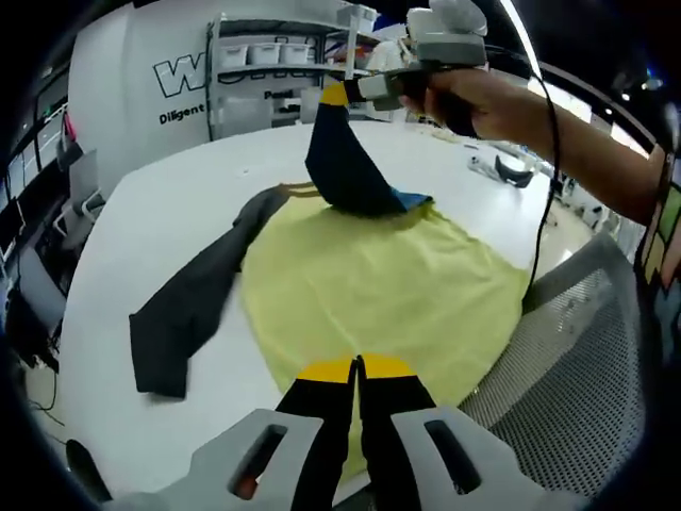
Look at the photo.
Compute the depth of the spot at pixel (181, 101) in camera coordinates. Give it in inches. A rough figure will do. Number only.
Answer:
59
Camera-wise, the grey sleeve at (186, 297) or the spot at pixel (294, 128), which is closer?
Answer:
grey sleeve at (186, 297)
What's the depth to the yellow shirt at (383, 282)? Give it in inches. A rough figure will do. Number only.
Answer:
10
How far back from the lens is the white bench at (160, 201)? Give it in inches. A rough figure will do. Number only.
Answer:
15
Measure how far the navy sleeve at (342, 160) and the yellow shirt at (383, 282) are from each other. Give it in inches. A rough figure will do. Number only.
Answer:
7
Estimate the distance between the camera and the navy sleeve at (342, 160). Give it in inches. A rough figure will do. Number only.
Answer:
11
